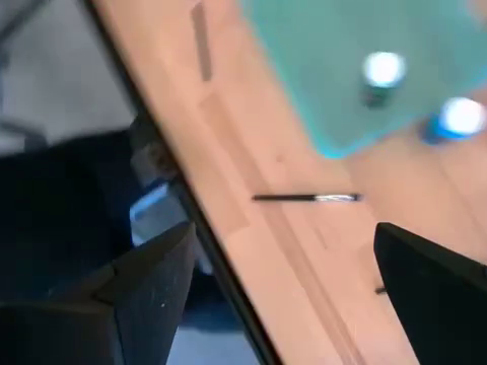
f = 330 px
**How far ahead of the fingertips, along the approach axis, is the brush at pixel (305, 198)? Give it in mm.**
Approximately 279 mm

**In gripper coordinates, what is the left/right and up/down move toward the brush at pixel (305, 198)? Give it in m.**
Right 0.048 m; down 0.109 m

